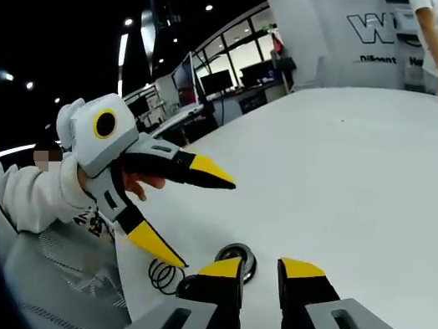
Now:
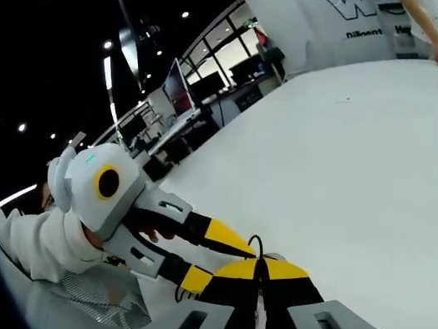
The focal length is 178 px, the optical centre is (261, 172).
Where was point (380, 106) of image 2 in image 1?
[373, 132]
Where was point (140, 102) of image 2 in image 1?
[147, 84]
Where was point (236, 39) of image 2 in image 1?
[253, 42]
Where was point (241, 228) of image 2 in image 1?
[220, 221]
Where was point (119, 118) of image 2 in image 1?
[125, 96]
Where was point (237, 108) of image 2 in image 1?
[240, 110]
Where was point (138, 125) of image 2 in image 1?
[141, 106]
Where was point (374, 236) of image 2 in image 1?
[337, 248]
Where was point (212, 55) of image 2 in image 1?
[226, 53]
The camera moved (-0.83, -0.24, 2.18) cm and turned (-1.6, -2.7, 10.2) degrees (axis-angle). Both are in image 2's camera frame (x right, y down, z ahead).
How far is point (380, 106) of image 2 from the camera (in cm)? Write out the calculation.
Match in image 1: (373, 132)
Lens distortion: too large to triangulate
Depth by eye ≈ 29.1 cm
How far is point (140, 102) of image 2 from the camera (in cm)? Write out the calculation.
Match in image 1: (147, 84)
Lens distortion: too large to triangulate
Depth by eye ≈ 386.8 cm
